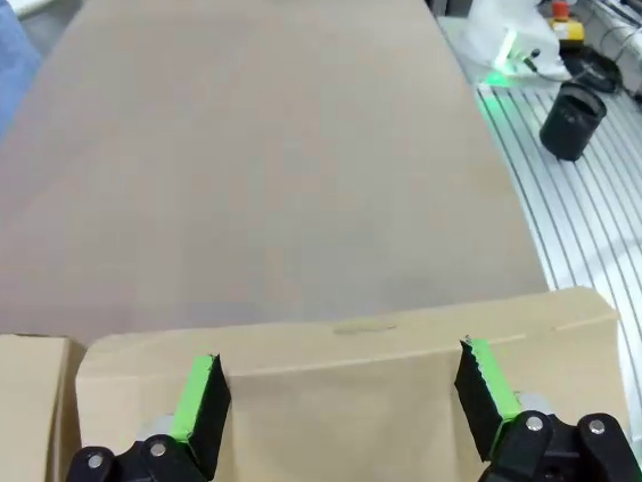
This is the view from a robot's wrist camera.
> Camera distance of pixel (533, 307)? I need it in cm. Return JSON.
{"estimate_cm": 16.8}
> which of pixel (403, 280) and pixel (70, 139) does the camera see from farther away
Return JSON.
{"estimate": "pixel (70, 139)"}
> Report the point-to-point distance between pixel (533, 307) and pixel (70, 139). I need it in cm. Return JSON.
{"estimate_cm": 46.2}
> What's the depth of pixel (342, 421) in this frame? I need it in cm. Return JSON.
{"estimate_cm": 14.3}
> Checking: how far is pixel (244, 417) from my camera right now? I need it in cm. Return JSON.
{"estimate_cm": 14.4}
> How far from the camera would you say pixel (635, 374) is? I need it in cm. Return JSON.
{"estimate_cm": 38.6}
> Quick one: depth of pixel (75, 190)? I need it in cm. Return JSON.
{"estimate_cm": 35.5}
